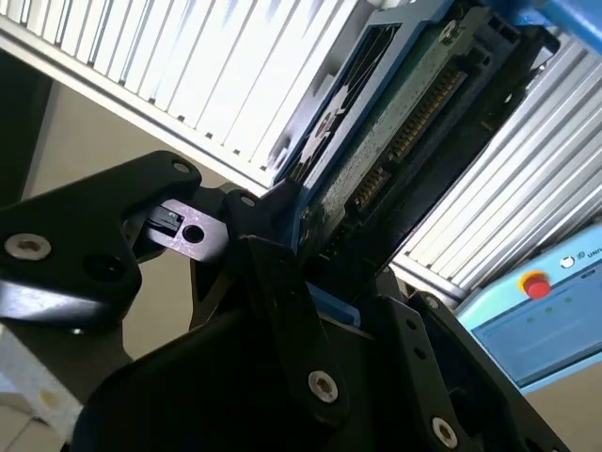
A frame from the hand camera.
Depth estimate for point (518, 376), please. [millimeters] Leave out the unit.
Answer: 572
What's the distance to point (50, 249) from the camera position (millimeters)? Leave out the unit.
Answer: 67
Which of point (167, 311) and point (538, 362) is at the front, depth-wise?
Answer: point (538, 362)
